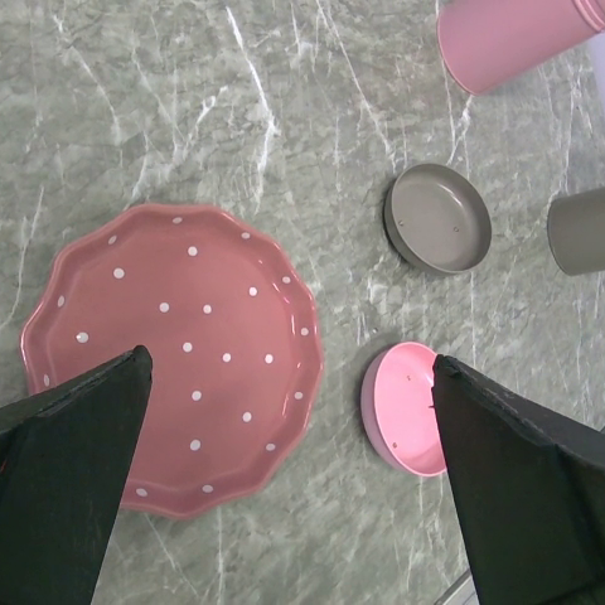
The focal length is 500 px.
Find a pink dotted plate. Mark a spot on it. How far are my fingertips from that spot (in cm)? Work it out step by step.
Where the fingertips would meet: at (290, 364), depth ≈ 14.9 cm
Pink dotted plate: at (173, 340), depth ≈ 31.9 cm
Forward = object depth - fingertip depth = 31.9 - 14.9 = 17.0 cm
Right of the fingertips ≈ -8.2 cm
Down from the fingertips ≈ 0.5 cm
Straight-line distance = √(forward² + right² + down²) = √(17.0² + (-8.2)² + 0.5²) = 18.9 cm
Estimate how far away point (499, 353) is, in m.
0.54
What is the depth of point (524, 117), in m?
0.62
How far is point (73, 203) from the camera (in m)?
0.30
